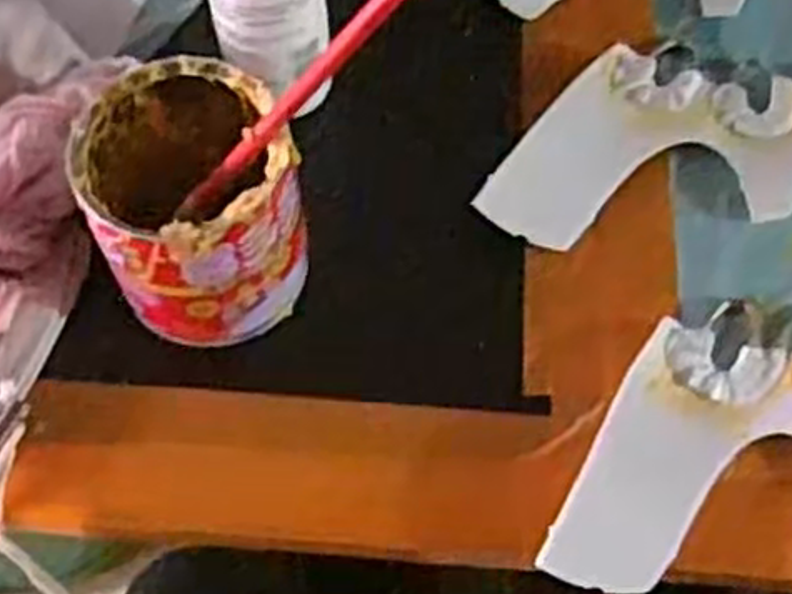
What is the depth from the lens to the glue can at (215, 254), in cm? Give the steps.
Edges: (186, 55), (186, 347)
Physical size parallel to the image plane ≈ 9.0 cm
Size in the image = 347 − 55 = 292 px
Focal length ≈ 1170 px
Distance from the camera = focal length × physical size / size in the image = 1170 × 9.0 / 292 = 36.1 cm
